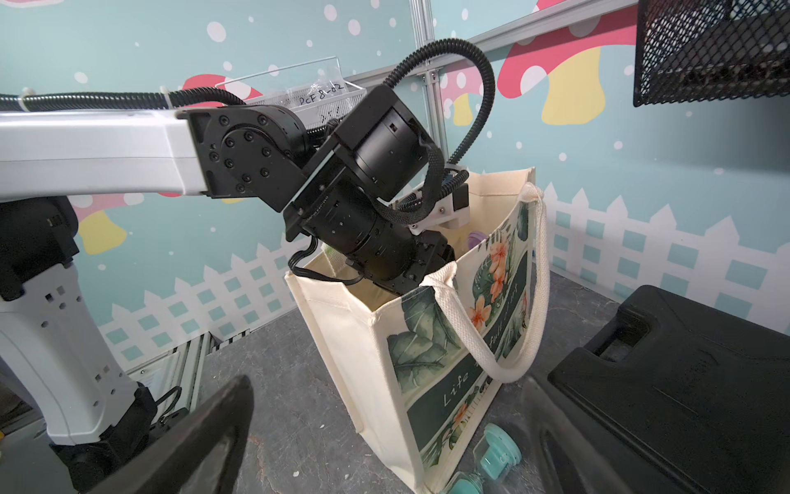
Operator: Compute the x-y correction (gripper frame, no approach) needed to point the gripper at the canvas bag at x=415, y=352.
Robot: right by 2.3 centimeters / down by 10.9 centimeters
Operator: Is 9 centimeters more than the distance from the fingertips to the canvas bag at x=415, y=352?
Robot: no
